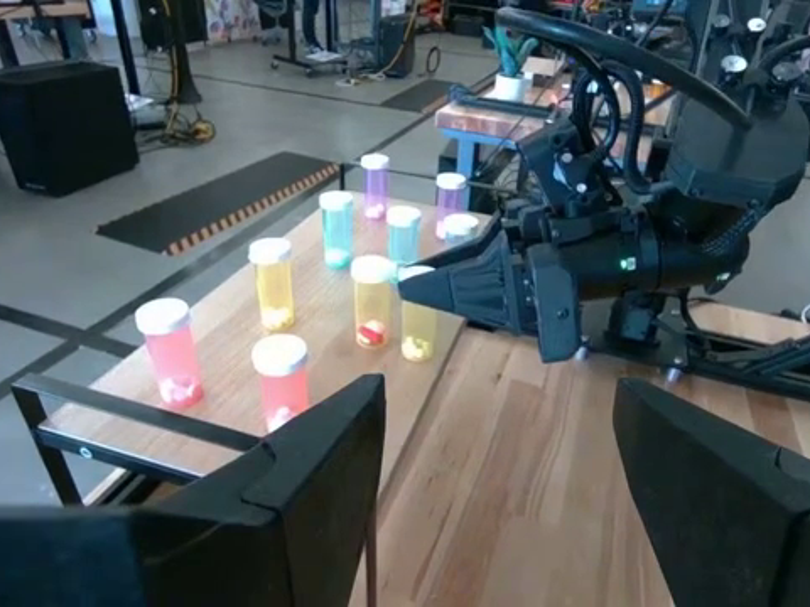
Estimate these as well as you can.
Between the pale yellow bottle located at (272, 250) and the red-pink medicine bottle located at (162, 317), the end-of-arm tool is nearest to the red-pink medicine bottle.
